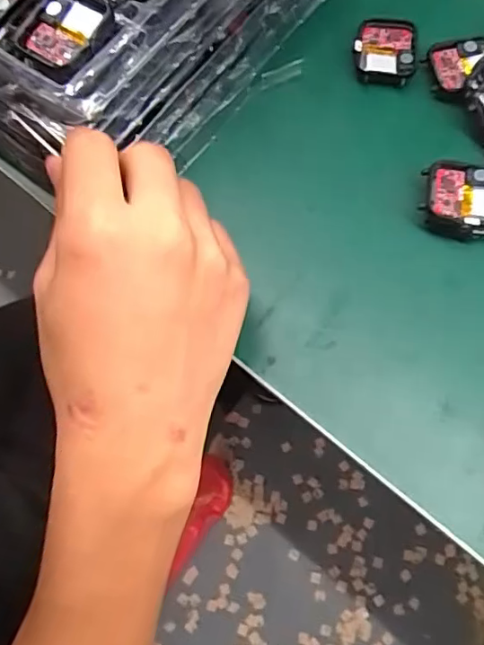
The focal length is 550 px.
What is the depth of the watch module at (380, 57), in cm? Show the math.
Edges: (384, 19), (384, 84)
Physical size: about 4.1 cm
Apparent size = 84 - 19 = 65 px
Depth = focal length * physical size / apparent size = 550 * 4.1 / 65 = 34.7 cm
